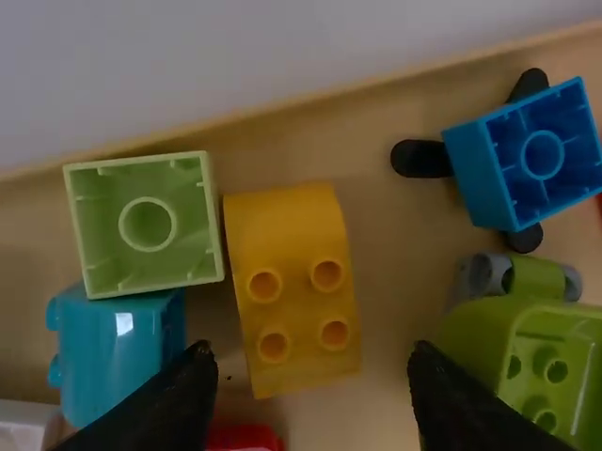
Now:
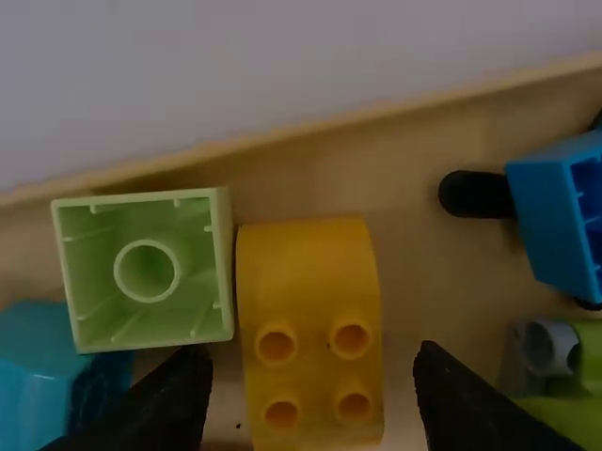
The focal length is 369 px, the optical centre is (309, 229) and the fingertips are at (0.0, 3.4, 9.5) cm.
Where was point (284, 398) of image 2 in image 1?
[274, 330]
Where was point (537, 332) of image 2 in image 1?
[481, 262]
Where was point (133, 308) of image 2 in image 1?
[136, 259]
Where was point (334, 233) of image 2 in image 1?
[306, 194]
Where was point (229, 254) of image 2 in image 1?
[217, 211]
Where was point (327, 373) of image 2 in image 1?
[309, 306]
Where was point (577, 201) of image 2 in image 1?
[493, 150]
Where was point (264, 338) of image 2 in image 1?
[253, 279]
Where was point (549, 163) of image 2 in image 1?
[471, 122]
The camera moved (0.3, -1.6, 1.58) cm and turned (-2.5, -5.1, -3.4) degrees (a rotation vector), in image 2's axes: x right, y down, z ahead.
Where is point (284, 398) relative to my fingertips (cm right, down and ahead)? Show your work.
Same point in image 1: (274, 330)
Lens distortion: small
Corrected for the turn = (274, 330) rotated by (2.5, 5.1, 3.4) degrees = (302, 311)
Shift in y = 311 - 398 = -87 px
Pixels from centre = 311 - 229 = 82 px
Depth = (focal length · move down - pixels from centre · move ahead) / shift = (369 · (-1.6) - 82 · 1.58) / (-87) = (-590.4 - 129.56) / (-87) = -719.96 / (-87) = 8.3 cm
Right of the camera = (x - centre x) · depth / focal length = (284 - 309) · 8.3 / 369 = -0.6 cm
Down from the camera = (y - centre y) · depth / focal length = (398 - 229) · 8.3 / 369 = 3.8 cm
From the fingertips = (right, down, depth) - fingertips = (-0.6, 3.8, 8.3) - (0.0, 3.4, 9.5) = (-0.6, 0.4, -1.2) cm
Between the fingers? yes
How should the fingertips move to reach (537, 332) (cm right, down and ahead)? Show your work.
Same point in image 1: (481, 262)
Lens distortion: small
Corrected for the turn = (481, 262) rotated by (2.5, 5.1, 3.4) degrees = (520, 259)
Shift in y = 259 - 332 = -73 px
Pixels from centre = 259 - 229 = 30 px
Depth = (focal length · move down - pixels from centre · move ahead) / shift = (369 · (-1.6) - 30 · 1.58) / (-73) = (-590.4 - 47.4) / (-73) = -637.8 / (-73) = 8.7 cm
Right of the camera = (x - centre x) · depth / focal length = (537 - 309) · 8.7 / 369 = 5.4 cm
Down from the camera = (y - centre y) · depth / focal length = (332 - 229) · 8.7 / 369 = 2.4 cm
From the fingertips = (right, down, depth) - fingertips = (5.4, 2.4, 8.7) - (0.0, 3.4, 9.5) = (5.4, -1.0, -0.8) cm
Between the fingers? no
